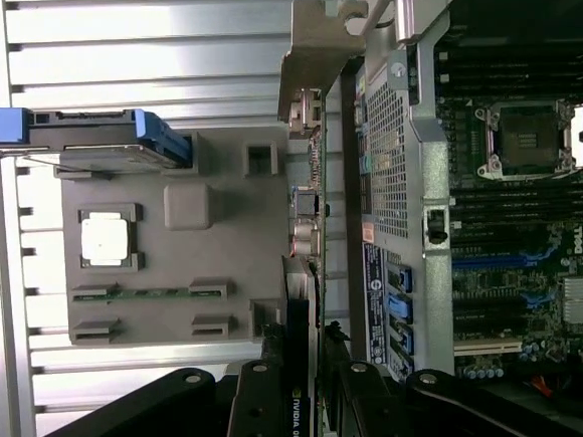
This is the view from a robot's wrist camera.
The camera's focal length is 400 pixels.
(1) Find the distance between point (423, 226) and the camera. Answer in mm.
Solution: 232 mm
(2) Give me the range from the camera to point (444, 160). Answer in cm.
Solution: 22.9 cm
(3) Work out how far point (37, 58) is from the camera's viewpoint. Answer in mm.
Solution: 381 mm
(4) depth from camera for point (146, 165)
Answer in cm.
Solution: 31.6 cm
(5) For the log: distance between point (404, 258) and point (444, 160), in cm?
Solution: 7.2 cm
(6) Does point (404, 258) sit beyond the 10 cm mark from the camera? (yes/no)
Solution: yes
